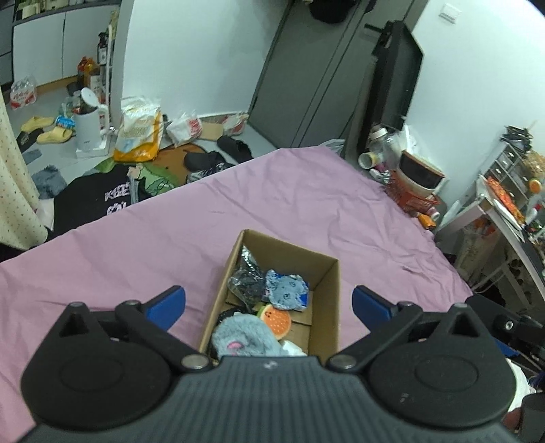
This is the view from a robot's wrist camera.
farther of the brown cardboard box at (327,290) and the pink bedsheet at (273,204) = pink bedsheet
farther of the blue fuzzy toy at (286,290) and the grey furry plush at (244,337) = blue fuzzy toy
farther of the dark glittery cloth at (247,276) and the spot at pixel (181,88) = spot at pixel (181,88)
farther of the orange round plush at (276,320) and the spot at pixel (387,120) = spot at pixel (387,120)
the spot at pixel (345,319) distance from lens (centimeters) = 41
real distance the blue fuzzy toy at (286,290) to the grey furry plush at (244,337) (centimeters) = 11
